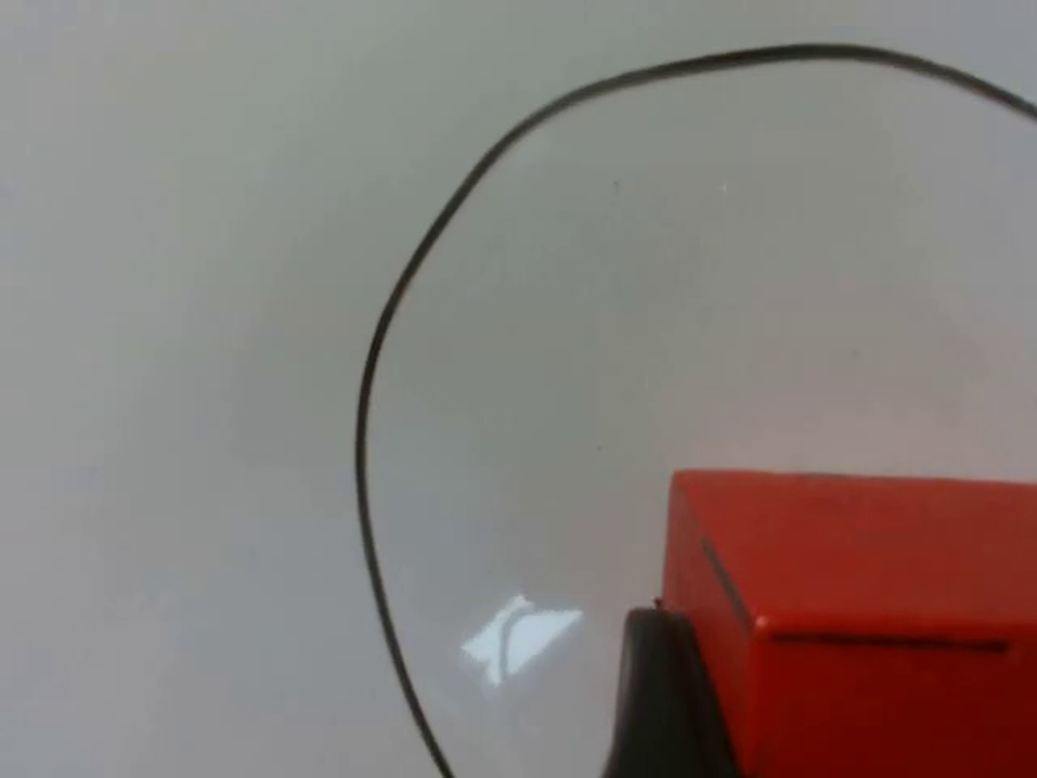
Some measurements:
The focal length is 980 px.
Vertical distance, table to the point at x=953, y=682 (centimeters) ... 5.4
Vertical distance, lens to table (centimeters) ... 13.1
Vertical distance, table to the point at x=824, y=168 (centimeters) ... 0.0
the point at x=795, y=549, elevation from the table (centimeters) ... 3.6
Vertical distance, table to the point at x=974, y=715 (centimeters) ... 5.4
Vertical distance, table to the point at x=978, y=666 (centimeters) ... 5.3
